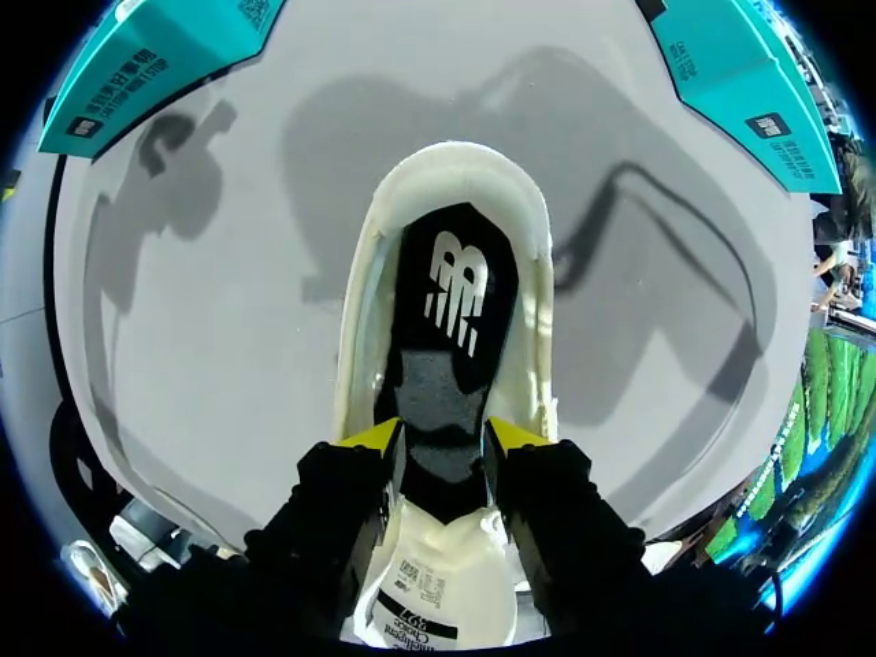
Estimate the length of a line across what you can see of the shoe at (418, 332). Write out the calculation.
Actual size ≈ 7.7 cm
Endpoints: (341, 332), (550, 332)
Apparent size = 550 - 341 = 209 px
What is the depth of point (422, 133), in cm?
16.4
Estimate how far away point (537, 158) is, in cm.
17.0
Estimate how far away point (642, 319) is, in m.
0.197
